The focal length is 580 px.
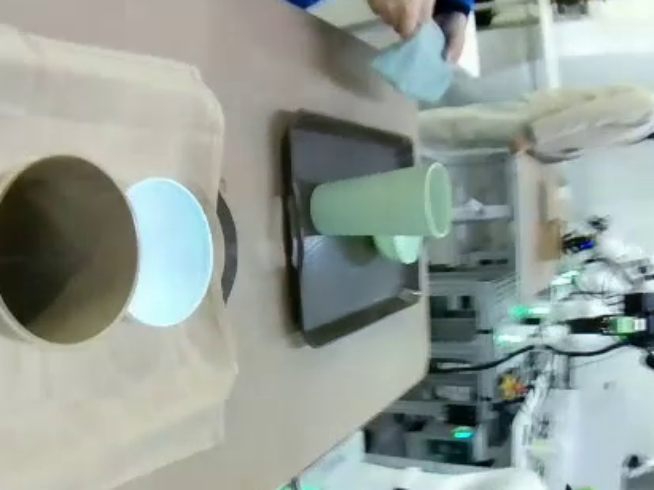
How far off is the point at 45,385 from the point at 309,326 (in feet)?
1.262

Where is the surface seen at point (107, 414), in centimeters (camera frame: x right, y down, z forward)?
(-17.7, 13.0, 42.3)

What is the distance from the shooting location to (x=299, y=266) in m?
0.663

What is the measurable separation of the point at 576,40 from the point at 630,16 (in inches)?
19.52

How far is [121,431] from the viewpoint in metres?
0.431

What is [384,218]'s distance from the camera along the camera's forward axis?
67.1cm

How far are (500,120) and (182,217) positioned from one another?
2.435m

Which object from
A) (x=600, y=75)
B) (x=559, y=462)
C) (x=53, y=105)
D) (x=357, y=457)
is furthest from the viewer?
(x=600, y=75)

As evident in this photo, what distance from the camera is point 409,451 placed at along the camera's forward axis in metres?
3.322

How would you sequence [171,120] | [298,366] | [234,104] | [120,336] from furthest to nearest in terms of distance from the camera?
1. [298,366]
2. [234,104]
3. [171,120]
4. [120,336]

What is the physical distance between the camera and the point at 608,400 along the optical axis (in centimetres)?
237.1

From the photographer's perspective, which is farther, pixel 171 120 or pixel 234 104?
pixel 234 104

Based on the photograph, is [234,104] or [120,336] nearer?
[120,336]

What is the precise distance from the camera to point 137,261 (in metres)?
0.268

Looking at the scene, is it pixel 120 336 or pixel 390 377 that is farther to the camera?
pixel 390 377

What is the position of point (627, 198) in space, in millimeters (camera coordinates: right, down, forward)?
(2438, -432, 4261)

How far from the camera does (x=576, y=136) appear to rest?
2.355 meters

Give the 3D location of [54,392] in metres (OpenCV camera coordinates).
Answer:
(-0.205, 0.104, 0.388)

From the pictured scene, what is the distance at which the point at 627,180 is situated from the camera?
4241 mm

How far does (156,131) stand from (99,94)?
7.2 centimetres

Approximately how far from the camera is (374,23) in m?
1.398

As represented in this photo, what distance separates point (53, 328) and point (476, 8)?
13.655 ft

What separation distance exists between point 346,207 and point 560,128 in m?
2.019
